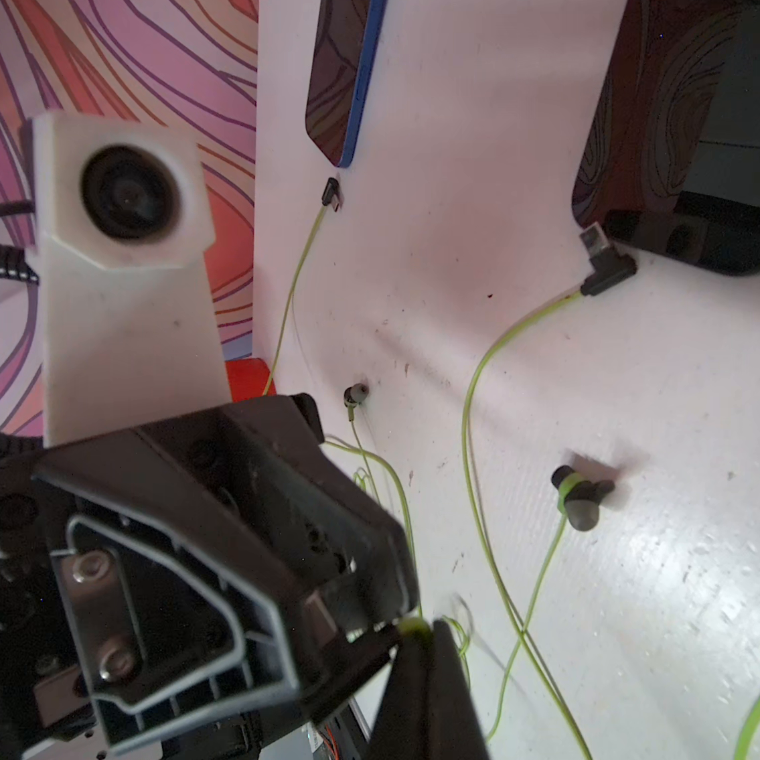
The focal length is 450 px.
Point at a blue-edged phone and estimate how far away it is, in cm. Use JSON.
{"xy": [344, 73], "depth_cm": 28.5}
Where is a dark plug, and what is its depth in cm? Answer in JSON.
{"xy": [602, 264], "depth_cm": 16.1}
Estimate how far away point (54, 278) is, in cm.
11.3
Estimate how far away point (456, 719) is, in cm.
6.8
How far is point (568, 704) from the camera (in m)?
0.204
